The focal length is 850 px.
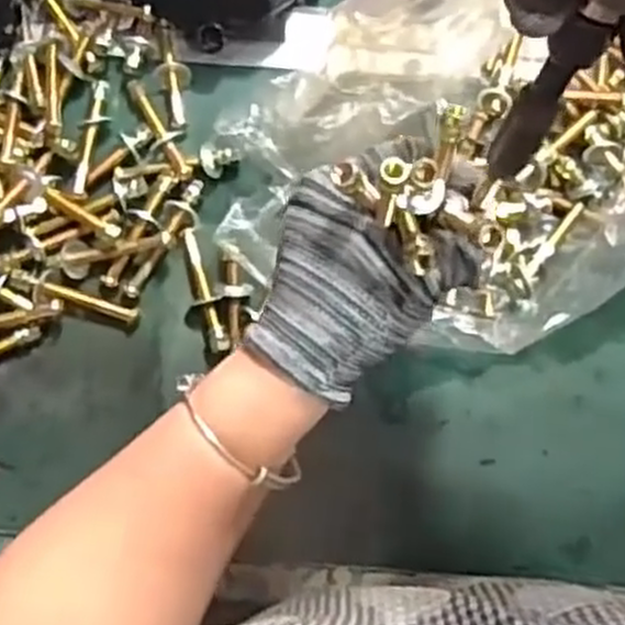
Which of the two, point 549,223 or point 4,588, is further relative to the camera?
point 549,223

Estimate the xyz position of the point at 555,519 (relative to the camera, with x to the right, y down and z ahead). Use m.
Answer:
(0.127, 0.104, 0.471)

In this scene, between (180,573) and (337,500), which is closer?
(180,573)

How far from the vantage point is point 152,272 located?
0.468 metres

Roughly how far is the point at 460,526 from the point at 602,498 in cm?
7.7

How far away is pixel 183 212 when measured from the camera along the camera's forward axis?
47.3 centimetres

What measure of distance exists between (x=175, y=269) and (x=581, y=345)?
0.748ft

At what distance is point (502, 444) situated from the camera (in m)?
0.471

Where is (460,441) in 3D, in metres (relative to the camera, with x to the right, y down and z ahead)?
(0.078, 0.065, 0.469)

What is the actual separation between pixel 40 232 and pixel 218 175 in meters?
0.102

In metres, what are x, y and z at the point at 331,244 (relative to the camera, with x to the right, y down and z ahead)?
(0.007, -0.028, 0.331)

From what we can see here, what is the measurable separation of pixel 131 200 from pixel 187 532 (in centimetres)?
19.5

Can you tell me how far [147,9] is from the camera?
1.507ft

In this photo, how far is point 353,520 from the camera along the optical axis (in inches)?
18.19

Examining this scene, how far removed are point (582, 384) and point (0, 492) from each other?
31.2 cm

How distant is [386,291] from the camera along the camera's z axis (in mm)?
333

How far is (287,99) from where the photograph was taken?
44.6 centimetres

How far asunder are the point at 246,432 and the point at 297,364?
35 millimetres

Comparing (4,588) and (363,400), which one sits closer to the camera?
(4,588)

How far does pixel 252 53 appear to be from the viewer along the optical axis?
494 millimetres

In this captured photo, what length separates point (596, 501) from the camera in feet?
1.546
